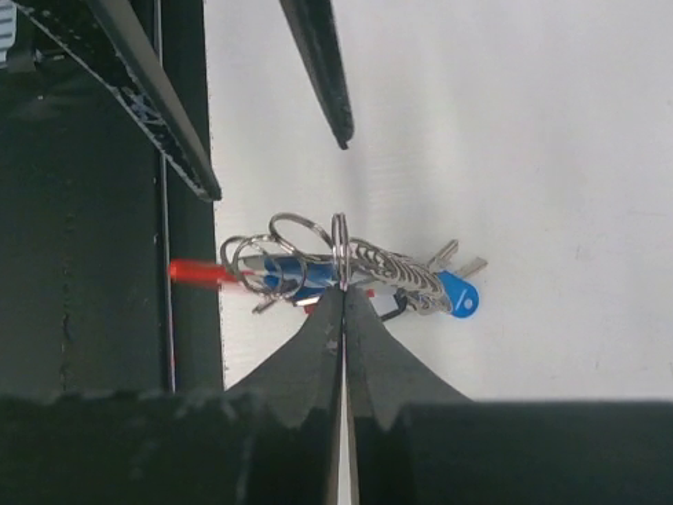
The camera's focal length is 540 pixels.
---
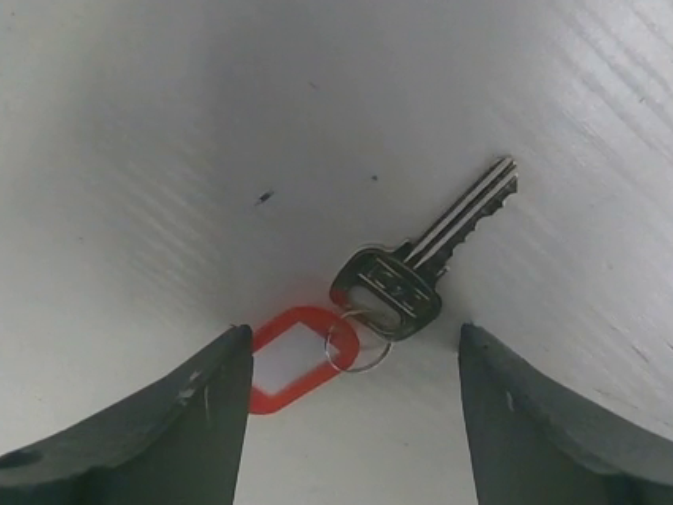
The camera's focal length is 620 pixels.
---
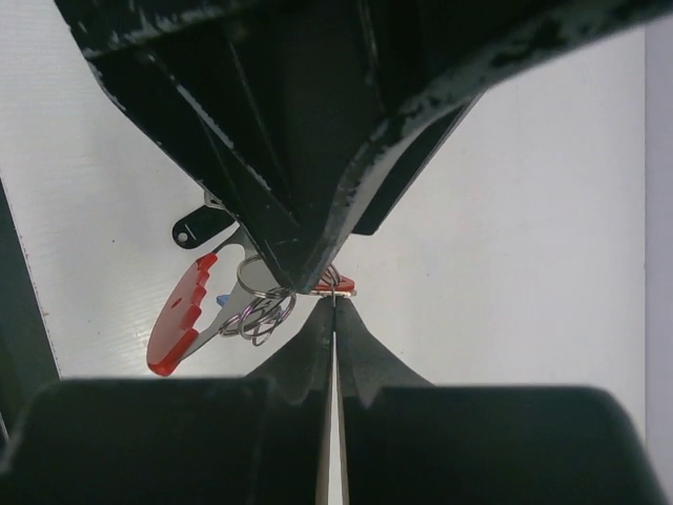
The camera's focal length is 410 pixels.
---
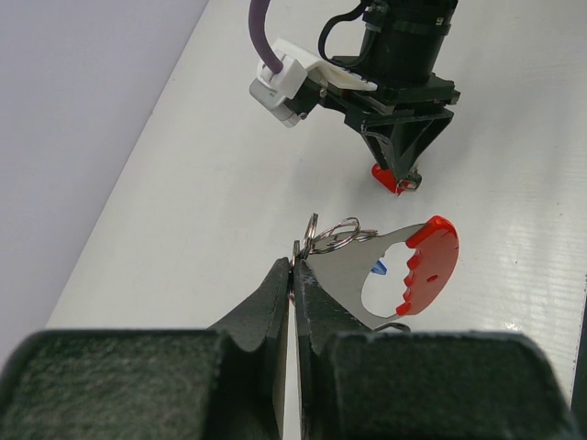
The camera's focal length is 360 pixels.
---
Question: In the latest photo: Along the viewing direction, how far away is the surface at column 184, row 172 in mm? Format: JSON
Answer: {"estimate_mm": 566}

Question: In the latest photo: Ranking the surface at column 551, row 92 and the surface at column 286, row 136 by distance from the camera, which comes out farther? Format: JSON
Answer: {"estimate": "surface at column 286, row 136"}

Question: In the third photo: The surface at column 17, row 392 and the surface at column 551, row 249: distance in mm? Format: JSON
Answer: {"estimate_mm": 509}

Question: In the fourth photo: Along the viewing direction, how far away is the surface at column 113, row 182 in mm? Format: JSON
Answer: {"estimate_mm": 661}

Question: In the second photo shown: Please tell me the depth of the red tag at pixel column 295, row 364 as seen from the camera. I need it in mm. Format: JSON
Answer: {"estimate_mm": 159}

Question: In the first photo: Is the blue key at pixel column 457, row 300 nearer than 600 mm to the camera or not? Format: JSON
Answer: {"estimate": true}

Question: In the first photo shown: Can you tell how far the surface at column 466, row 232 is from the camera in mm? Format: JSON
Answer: {"estimate_mm": 336}

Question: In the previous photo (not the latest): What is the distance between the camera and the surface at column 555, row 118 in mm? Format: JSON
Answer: {"estimate_mm": 455}

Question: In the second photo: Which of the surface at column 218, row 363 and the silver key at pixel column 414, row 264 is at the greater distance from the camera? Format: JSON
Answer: {"estimate": "silver key at pixel column 414, row 264"}

